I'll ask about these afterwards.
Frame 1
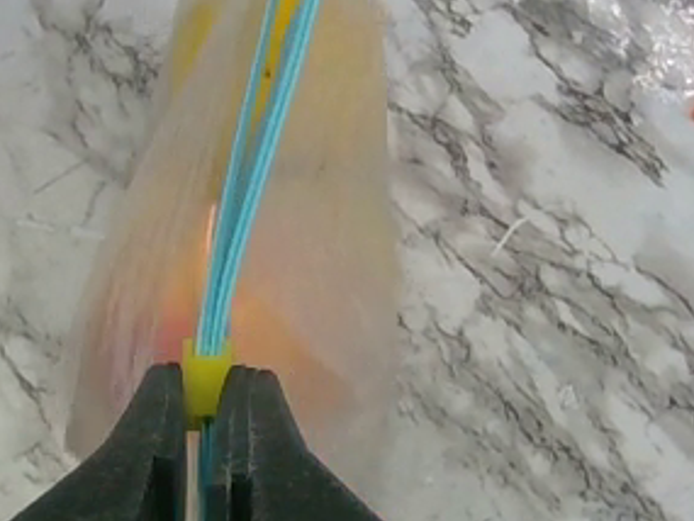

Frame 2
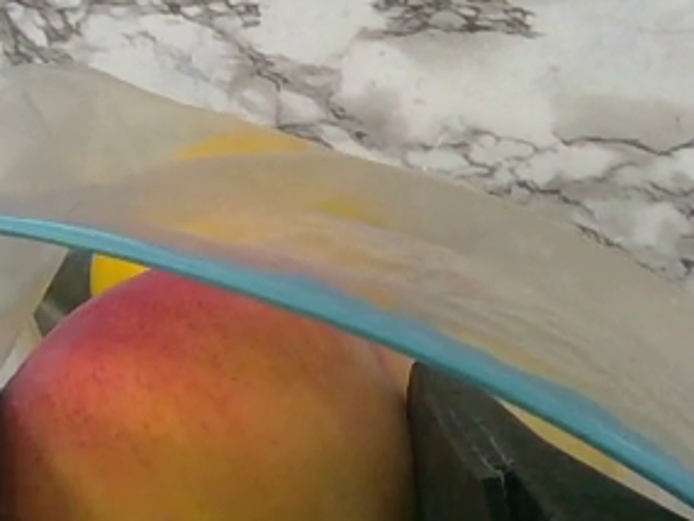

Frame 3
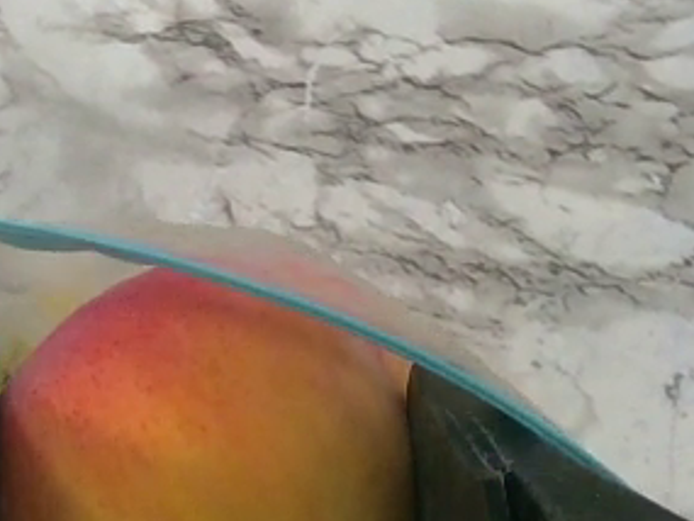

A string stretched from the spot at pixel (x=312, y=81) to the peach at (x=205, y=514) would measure 29.7 cm.
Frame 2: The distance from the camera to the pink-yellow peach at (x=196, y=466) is 11.8 cm.
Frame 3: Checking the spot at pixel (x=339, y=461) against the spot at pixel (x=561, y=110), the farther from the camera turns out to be the spot at pixel (x=561, y=110).
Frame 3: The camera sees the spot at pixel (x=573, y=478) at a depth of 9.8 cm.
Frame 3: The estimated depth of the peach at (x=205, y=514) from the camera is 11.5 cm.
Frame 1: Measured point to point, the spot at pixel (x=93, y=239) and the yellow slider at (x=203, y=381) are 32.4 cm apart.
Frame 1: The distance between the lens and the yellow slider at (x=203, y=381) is 13.3 cm.
